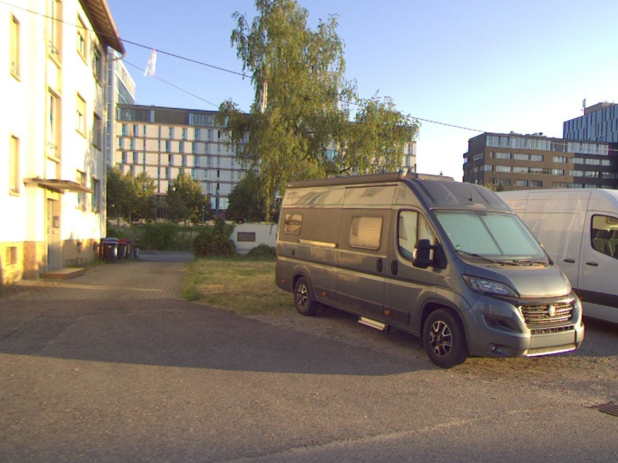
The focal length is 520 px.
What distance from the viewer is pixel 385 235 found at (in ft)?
24.6

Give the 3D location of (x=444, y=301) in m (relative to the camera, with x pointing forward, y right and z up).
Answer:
(6.77, 1.81, -0.90)

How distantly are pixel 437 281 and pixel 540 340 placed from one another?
1391 mm

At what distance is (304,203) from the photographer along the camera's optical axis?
9.97m

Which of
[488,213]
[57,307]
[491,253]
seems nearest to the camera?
[491,253]

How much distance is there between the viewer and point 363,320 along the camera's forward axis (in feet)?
29.2

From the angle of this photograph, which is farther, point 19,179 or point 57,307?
point 19,179

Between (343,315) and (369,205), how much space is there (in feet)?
7.71

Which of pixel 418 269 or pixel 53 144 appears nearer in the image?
pixel 418 269

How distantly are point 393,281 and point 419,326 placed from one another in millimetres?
774

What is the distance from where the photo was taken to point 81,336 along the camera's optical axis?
6723mm

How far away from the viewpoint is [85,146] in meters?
22.1

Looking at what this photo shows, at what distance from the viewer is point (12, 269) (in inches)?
508

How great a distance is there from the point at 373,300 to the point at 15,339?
464 cm

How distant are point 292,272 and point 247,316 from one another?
5.48 ft

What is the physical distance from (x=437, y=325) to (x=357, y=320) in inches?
110

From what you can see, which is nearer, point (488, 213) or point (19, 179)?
point (488, 213)

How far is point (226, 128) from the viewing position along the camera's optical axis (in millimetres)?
25028

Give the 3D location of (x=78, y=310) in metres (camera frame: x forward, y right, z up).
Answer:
(8.58, -3.65, -1.22)

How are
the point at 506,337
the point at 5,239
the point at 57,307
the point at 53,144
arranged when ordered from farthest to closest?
the point at 53,144 > the point at 5,239 > the point at 57,307 > the point at 506,337

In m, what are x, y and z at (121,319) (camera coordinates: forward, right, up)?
(8.08, -2.82, -1.29)

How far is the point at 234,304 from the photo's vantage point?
1028 cm

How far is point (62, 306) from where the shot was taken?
8994 millimetres
